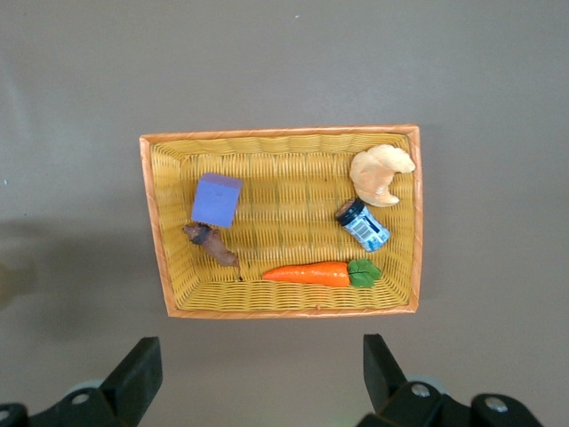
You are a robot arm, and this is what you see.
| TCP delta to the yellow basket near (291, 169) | Right 2.2 cm, up 8.7 cm and forward 39.6 cm |
